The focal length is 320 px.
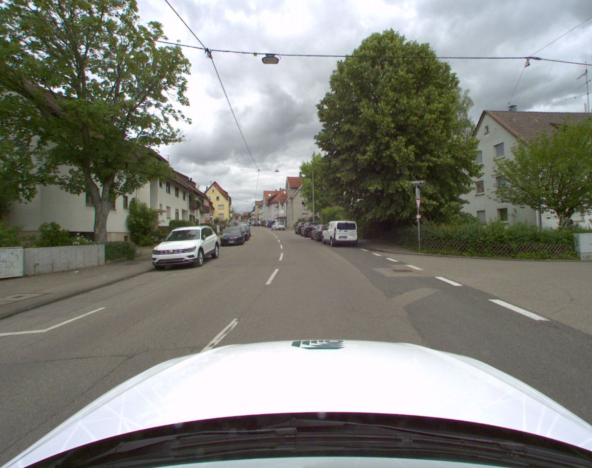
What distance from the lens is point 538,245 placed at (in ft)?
52.0

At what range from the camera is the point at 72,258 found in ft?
43.3

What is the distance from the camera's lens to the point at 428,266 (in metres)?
11.7

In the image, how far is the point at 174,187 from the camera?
38276 millimetres

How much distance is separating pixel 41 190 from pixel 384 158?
18.8m

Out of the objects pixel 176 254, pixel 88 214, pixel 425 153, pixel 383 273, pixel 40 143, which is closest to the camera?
pixel 383 273

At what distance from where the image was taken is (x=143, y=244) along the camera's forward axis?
87.9ft

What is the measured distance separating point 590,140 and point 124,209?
31573 mm

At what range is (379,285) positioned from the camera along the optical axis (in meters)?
7.74

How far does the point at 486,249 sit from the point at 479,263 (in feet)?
14.5

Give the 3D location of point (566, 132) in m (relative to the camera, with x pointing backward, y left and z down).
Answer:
(-17.70, -16.14, -5.96)

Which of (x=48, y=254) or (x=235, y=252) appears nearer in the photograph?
(x=48, y=254)

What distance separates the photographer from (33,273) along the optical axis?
40.5 feet

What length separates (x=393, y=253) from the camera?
17882 mm

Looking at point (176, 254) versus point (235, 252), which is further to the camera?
point (235, 252)

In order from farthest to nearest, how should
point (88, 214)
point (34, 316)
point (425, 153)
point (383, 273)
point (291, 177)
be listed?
point (291, 177), point (425, 153), point (88, 214), point (383, 273), point (34, 316)

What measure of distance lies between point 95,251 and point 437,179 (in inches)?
845

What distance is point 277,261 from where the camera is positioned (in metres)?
14.1

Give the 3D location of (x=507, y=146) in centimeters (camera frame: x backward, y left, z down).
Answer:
(-2486, -1755, -711)

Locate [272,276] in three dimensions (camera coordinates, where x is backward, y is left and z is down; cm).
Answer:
(-950, 68, 125)

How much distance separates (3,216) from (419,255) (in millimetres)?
20279

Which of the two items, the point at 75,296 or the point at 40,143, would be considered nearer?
the point at 75,296

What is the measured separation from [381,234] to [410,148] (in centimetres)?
820
